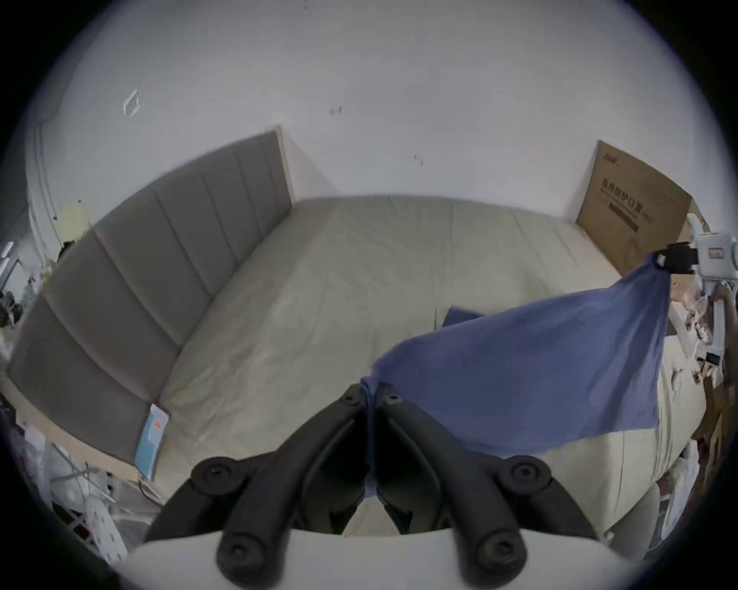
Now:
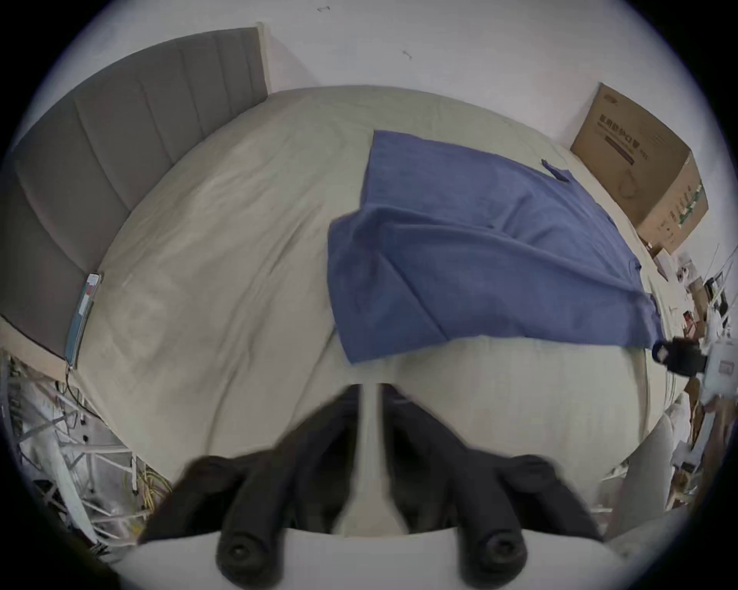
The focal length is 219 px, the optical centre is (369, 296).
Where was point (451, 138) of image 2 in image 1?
[464, 290]
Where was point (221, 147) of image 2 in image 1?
[260, 297]
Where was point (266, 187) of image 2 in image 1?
[313, 379]
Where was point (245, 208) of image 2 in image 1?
[299, 401]
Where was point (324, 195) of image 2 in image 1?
hidden
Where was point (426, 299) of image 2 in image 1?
hidden
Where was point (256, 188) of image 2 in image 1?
[304, 377]
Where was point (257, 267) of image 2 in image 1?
hidden
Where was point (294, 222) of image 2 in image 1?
hidden
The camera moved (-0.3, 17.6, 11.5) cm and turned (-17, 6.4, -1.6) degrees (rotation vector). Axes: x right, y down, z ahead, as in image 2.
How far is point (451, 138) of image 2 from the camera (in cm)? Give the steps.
Same point in image 1: (464, 290)
Lens distortion: too large to triangulate
Depth ≈ 35.3 cm
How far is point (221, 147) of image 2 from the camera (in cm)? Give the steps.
Same point in image 1: (260, 297)
Lens distortion: too large to triangulate
Depth ≈ 32.9 cm
